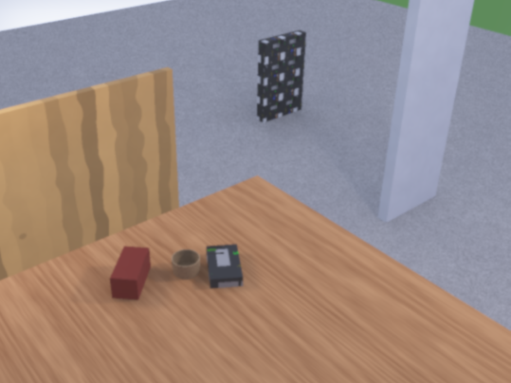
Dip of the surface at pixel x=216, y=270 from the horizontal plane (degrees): 0
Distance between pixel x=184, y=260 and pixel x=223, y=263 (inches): 2.9
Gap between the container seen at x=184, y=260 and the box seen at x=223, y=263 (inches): 0.5
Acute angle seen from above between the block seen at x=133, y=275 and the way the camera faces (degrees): 4
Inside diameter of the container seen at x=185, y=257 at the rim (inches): 1.7
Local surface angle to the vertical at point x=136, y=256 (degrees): 90
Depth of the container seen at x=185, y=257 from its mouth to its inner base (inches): 1.0
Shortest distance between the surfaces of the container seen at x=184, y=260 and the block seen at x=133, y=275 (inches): 1.5
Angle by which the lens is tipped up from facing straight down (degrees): 58
